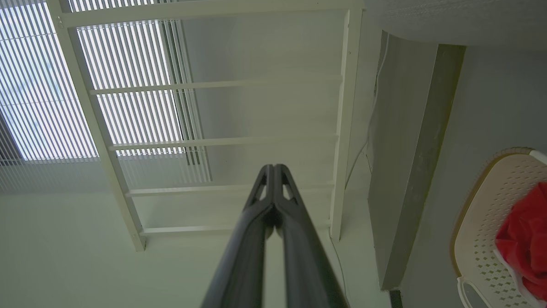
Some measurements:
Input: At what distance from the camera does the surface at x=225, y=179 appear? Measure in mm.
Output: 1141 mm
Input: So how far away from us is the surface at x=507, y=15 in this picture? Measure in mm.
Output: 159 mm
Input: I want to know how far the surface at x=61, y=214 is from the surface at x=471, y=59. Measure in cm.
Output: 174.6 cm
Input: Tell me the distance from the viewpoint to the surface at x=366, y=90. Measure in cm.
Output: 96.1 cm
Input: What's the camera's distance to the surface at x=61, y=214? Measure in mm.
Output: 1084 mm
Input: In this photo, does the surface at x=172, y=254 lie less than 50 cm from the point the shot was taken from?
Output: No
